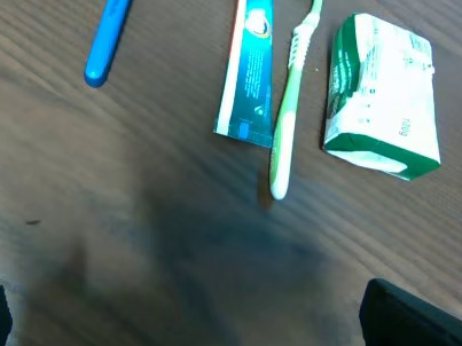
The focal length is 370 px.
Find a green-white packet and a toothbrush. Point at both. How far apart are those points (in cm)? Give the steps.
Green-white packet: pixel (381, 135), depth ≈ 18.4 cm
Toothbrush: pixel (279, 160), depth ≈ 19.2 cm
Difference in the image plane ≈ 5.0 cm
Depth difference = 19.2 − 18.4 = 0.8 cm
Distance = √(difference in the image plane² + depth difference²) = √(5.0² + 0.8²) = 5.1 cm
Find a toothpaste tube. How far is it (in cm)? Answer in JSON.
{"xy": [245, 117], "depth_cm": 19.9}
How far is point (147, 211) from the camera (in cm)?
17.9
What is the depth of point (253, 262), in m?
0.180
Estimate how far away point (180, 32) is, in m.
0.221
